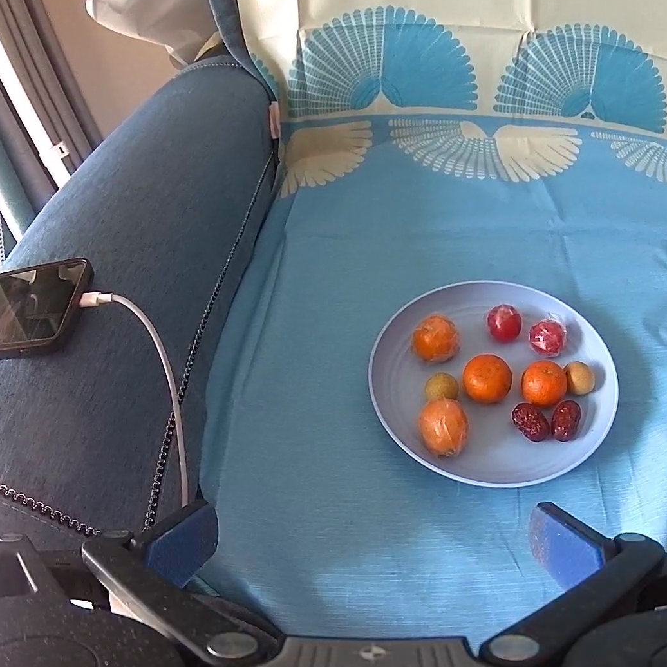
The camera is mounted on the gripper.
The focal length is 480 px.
If a loop walks image rows from top to bottom, which of the phone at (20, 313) or the golden-brown round fruit at (441, 417) does it hit first? the phone
If the camera turned away from the golden-brown round fruit at (441, 417) by mistake, from which edge of the view would the golden-brown round fruit at (441, 417) leave, left or right? right
Sorting items by how far they are from the camera, closest first, does the phone come after the red fruit at (503, 319)? no
If the camera may only move in a straight line, which of the phone or the red fruit at (503, 319) is the longer trip to bump? the red fruit
If the items were numbered upward starting from the bottom of the picture, which of the golden-brown round fruit at (441, 417) or the phone gets the smaller number? the golden-brown round fruit
Seen from the reverse side of a transparent slide of this photo, which side of the red fruit at (503, 319) is the phone on: right or left? right
